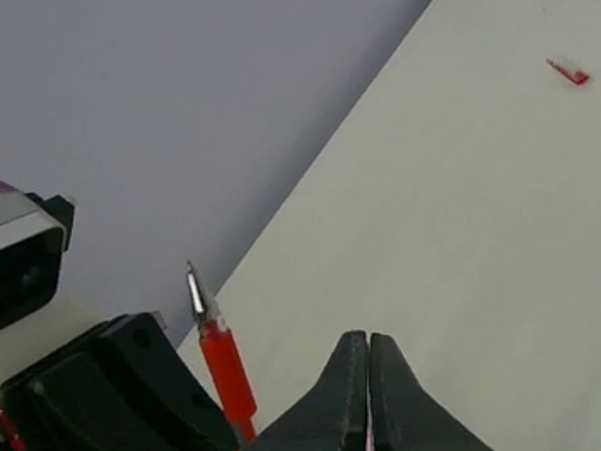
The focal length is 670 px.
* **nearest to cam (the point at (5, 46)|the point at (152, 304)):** The point at (5, 46)
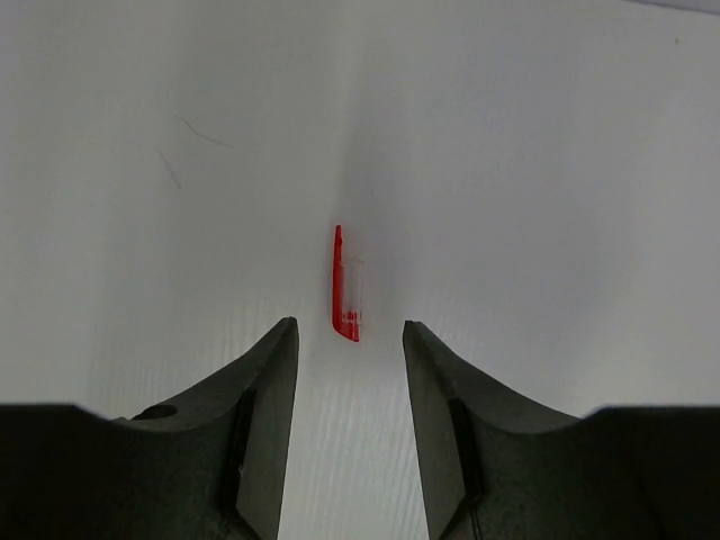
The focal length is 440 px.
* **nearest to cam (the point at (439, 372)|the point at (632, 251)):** The point at (439, 372)
